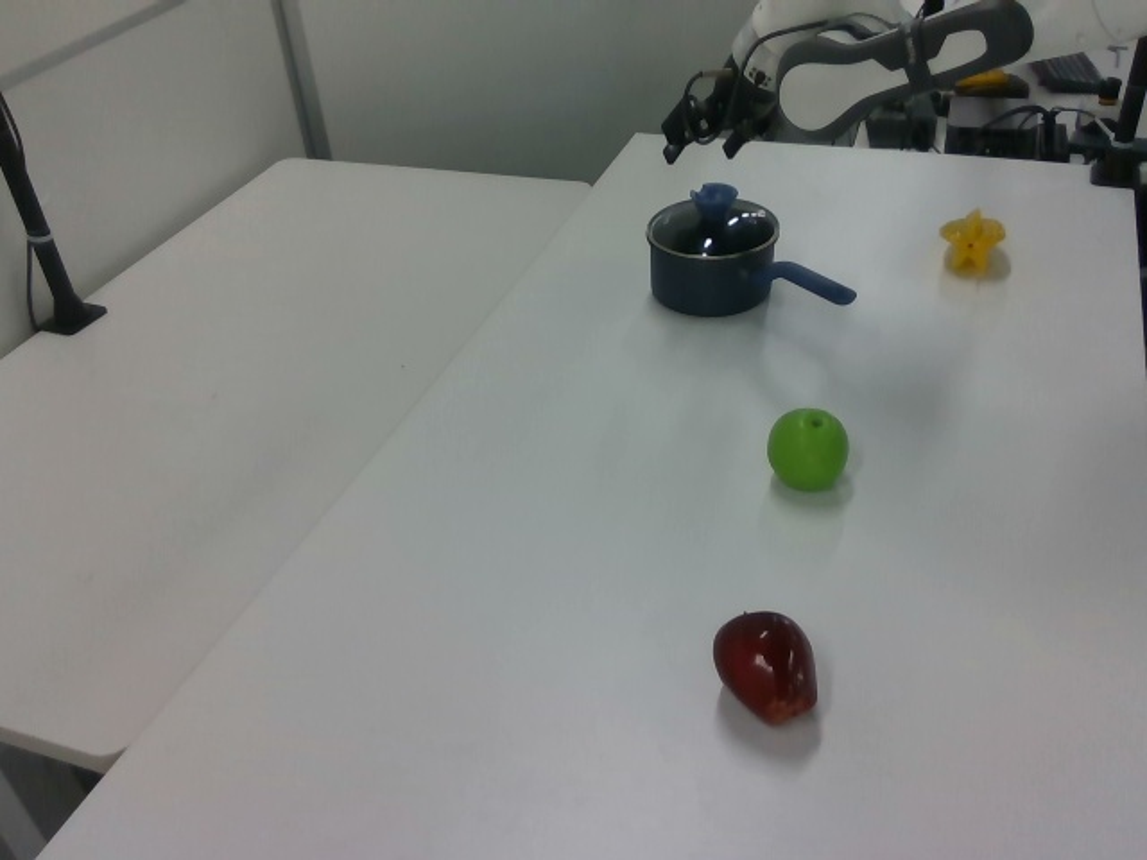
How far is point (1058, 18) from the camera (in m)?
0.947
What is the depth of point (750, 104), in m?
1.254
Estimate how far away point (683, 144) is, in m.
1.324
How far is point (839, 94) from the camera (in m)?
1.063
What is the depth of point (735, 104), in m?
1.261
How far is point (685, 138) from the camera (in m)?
1.318
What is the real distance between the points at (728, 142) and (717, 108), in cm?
12.2
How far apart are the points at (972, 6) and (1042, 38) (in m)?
0.067
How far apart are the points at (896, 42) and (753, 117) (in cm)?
27.7
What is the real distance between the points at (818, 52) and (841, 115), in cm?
6.4
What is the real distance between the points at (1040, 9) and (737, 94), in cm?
37.2
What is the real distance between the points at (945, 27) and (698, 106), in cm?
34.8
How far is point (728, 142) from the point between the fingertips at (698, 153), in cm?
4.5
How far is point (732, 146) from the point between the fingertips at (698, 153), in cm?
4.6
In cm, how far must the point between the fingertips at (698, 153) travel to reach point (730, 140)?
4.6
